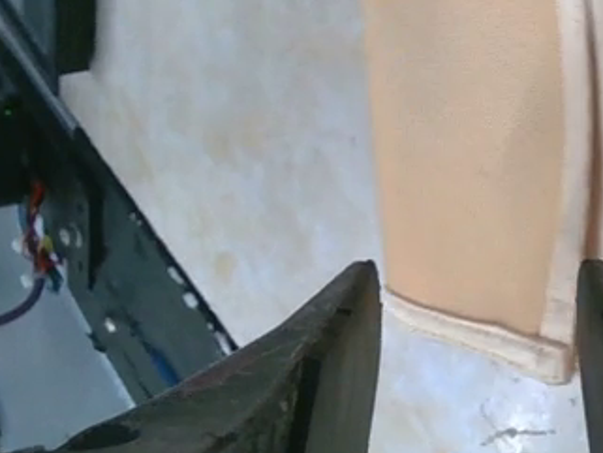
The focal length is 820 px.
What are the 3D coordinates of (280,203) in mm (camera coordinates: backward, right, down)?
(-299, -6, -8)

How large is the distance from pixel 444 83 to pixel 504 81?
0.065ft

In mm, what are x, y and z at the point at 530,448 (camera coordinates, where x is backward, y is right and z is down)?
(-211, 60, 59)

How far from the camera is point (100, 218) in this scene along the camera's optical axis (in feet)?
1.545

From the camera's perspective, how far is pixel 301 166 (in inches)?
11.04

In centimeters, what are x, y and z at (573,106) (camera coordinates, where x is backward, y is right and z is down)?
(-16.2, 5.6, -2.5)

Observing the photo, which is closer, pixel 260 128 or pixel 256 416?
pixel 256 416

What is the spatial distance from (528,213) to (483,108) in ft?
0.088

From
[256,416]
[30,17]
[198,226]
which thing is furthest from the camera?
[30,17]

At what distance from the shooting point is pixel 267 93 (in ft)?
0.942

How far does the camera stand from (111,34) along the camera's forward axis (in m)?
0.403

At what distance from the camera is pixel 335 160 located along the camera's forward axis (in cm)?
26.1

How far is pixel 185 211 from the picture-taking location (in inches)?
14.83

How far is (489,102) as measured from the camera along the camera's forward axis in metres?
0.184

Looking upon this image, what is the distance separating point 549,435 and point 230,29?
18.1 cm

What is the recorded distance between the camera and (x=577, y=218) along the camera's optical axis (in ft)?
0.551

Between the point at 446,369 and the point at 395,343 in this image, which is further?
the point at 395,343

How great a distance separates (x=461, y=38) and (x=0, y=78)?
435 millimetres

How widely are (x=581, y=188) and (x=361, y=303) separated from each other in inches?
2.67

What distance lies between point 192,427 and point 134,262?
373 millimetres

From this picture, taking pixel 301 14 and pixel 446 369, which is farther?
pixel 301 14

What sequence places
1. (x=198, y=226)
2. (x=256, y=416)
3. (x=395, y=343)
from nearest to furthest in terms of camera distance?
(x=256, y=416)
(x=395, y=343)
(x=198, y=226)

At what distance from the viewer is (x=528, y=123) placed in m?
0.176
